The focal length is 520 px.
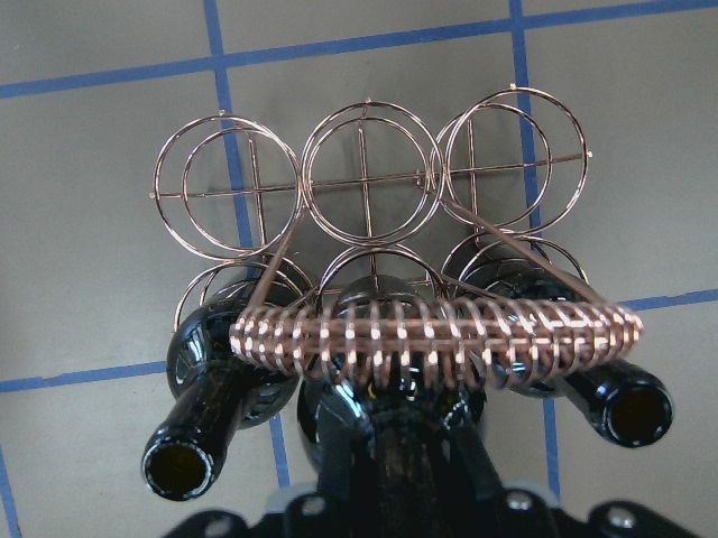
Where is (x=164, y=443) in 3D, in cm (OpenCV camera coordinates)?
(-7.0, 6.2, 18.1)

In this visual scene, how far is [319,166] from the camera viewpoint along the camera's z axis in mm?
418

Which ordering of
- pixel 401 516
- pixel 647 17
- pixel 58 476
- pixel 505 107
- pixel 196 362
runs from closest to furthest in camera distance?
1. pixel 401 516
2. pixel 196 362
3. pixel 505 107
4. pixel 647 17
5. pixel 58 476

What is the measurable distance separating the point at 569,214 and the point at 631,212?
0.052 metres

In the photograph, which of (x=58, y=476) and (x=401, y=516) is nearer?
(x=401, y=516)

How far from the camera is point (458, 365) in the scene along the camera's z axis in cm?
11.3

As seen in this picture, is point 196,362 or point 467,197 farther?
point 467,197

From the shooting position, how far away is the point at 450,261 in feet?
1.389

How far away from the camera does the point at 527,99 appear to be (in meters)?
0.415

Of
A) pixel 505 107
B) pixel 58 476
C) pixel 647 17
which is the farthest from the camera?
pixel 58 476

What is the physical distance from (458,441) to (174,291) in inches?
13.39

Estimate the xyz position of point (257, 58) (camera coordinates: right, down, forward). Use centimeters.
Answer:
(-8.5, -16.2, 40.5)

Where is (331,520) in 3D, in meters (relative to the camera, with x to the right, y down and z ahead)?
(-0.007, 0.053, 0.107)

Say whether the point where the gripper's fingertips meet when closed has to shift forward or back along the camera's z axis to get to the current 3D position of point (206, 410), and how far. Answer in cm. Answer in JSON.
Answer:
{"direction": "forward", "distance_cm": 3.8}

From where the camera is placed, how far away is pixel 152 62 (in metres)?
0.404

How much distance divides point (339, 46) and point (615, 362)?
0.316 metres

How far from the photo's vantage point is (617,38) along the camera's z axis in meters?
0.409

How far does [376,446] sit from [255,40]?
357 millimetres

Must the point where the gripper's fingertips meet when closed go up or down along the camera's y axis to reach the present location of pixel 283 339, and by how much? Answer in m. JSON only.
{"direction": "up", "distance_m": 0.044}

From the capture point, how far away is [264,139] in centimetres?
41.4

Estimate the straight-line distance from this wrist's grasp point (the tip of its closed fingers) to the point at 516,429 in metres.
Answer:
0.330

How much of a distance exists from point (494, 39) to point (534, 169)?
107 millimetres

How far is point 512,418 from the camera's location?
1.486ft

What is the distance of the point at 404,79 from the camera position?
40.9 cm

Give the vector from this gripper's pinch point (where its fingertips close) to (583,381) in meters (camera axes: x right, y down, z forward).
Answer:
(0.074, -0.015, 0.042)

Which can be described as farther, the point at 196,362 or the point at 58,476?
the point at 58,476

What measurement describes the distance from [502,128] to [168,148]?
0.875ft
